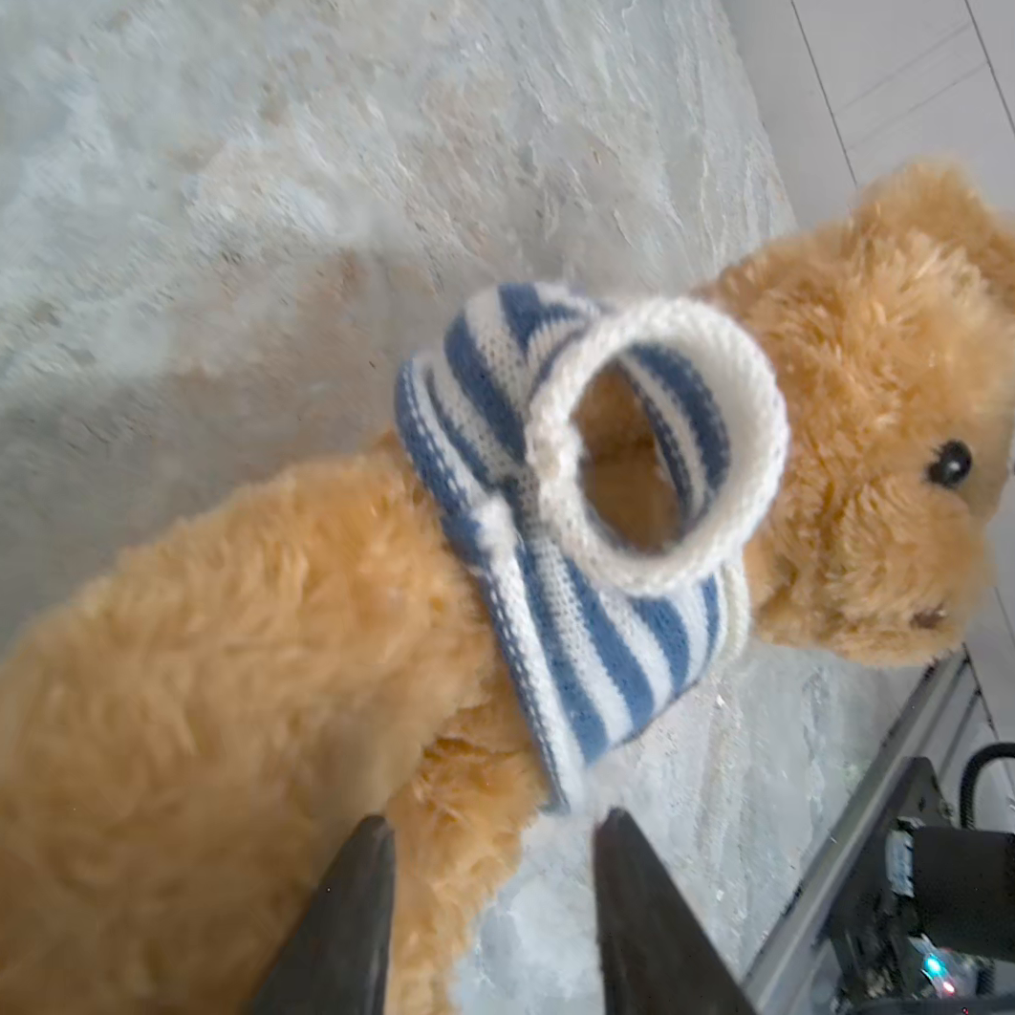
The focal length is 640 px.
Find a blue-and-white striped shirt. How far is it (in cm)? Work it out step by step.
Location: (599, 643)
Edges: (472, 573), (788, 443)
Span in pixels = sqrt((788 - 472)^2 + (573 - 443)^2) = 342 px
True span ≈ 6.1 cm
Distance from the camera = focal length * true span / span in pixels = 640 * 6.1 / 342 = 11.4 cm
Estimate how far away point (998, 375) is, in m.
0.164
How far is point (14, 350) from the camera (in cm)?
16.3
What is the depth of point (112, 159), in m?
0.192
